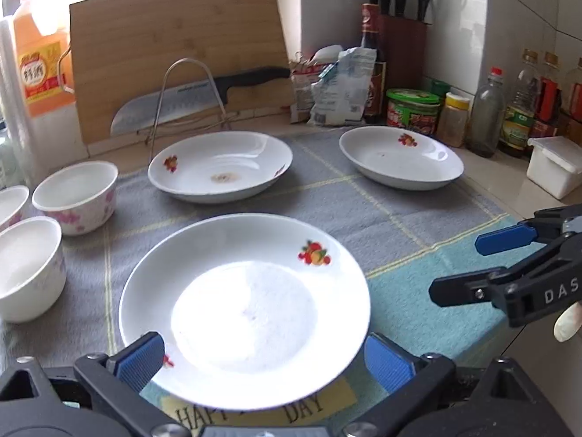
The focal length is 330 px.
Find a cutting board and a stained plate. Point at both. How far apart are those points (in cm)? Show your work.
Cutting board: at (180, 46), depth ≈ 41.4 cm
Stained plate: at (220, 167), depth ≈ 42.8 cm
Difference in the image plane ≈ 21.3 cm
Depth difference = 42.8 - 41.4 = 1.4 cm
Distance = √(difference in the image plane² + depth difference²) = √(21.3² + 1.4²) = 21.3 cm
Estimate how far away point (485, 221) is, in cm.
34.2
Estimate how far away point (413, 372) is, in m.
0.10
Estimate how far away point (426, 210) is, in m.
0.36
